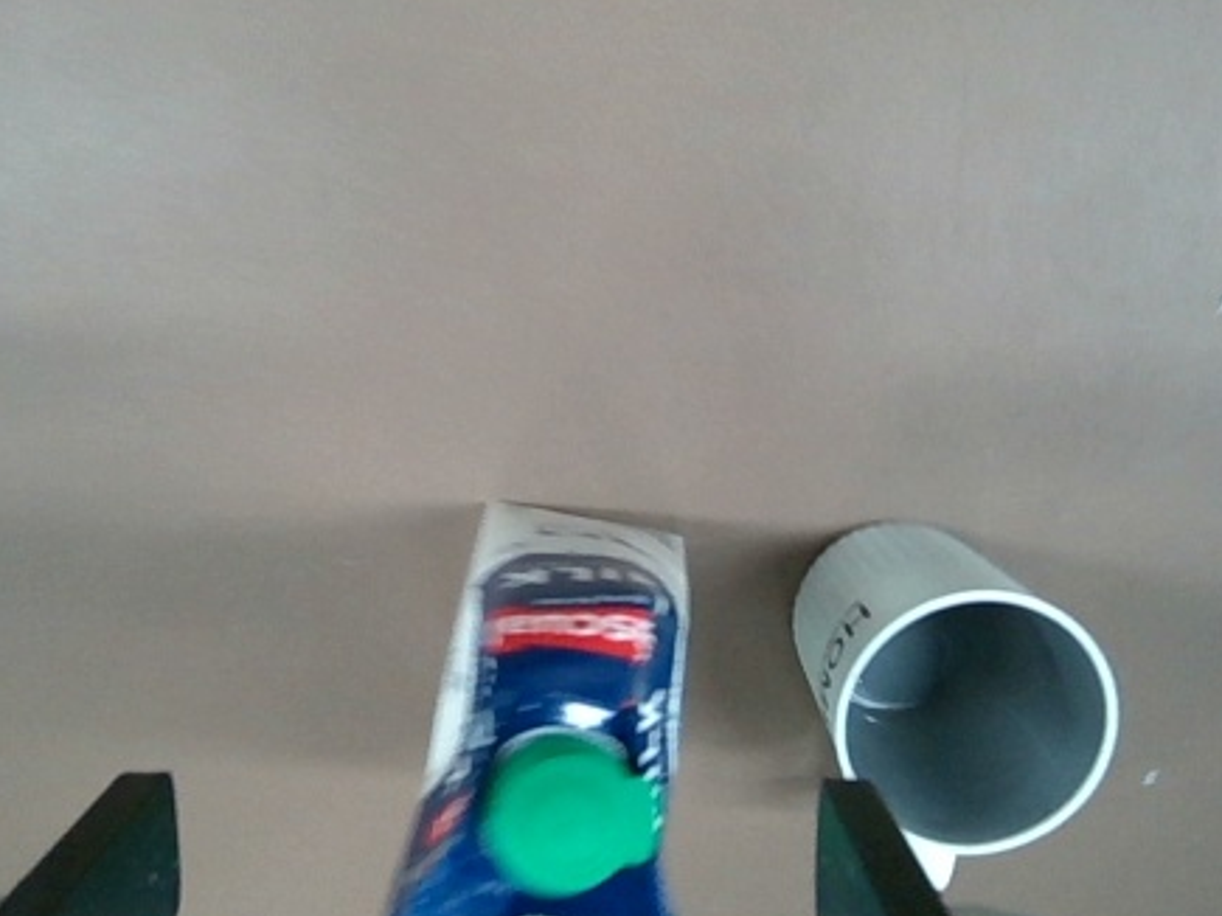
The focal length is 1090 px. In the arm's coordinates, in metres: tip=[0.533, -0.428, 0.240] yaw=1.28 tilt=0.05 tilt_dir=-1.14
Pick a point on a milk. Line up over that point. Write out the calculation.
Milk: at (552, 827)
Spot straight below the gripper: (534, 656)
Error right in the image: about 0.005 m
Error up in the image: about -0.025 m
Image right, in the arm's axes = (cos(yaw), sin(yaw)) = (cos(1.28), sin(1.28)) = (0.287, 0.958)
Image up, in the arm's axes = (-sin(yaw), cos(yaw)) = (-0.958, 0.287)
Move = error right * image right + error up * image up = 0.005 * (0.287, 0.958) + (-0.025) * (-0.958, 0.287) = (0.025, -0.002) m
New position = tip + move = (0.533, -0.428) + (0.025, -0.002) = (0.558, -0.430) m
Length of the move = sqrt(0.025^2 + (-0.002)^2) = 0.025 m
Lined up to begin with (within 0.02 m)? 0.025 >= 0.02, so no
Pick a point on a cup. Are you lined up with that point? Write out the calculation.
Cup: at (964, 701)
Spot straight below the gripper: (534, 656)
Error right in the image: about 0.145 m
Error up in the image: about -0.067 m
Image right, in the arm's axes = (cos(yaw), sin(yaw)) = (cos(1.28), sin(1.28)) = (0.287, 0.958)
Image up, in the arm's axes = (-sin(yaw), cos(yaw)) = (-0.958, 0.287)
Move = error right * image right + error up * image up = 0.145 * (0.287, 0.958) + (-0.067) * (-0.958, 0.287) = (0.106, 0.120) m
New position = tip + move = (0.533, -0.428) + (0.106, 0.120) = (0.639, -0.308) m
Length of the move = sqrt(0.106^2 + 0.120^2) = 0.160 m
Lined up (within 0.02 m)? 0.160 >= 0.02, so no
